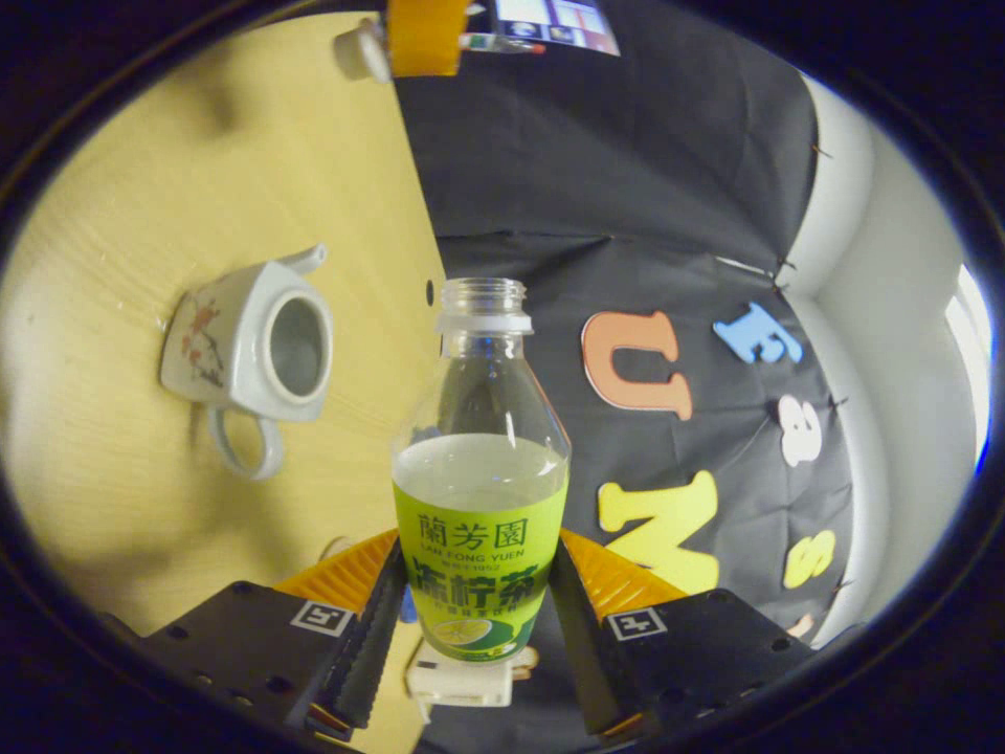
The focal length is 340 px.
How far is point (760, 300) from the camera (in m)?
1.022
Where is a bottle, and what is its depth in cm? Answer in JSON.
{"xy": [481, 448], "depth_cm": 9.4}
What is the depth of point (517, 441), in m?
0.097
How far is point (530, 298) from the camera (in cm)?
88.3
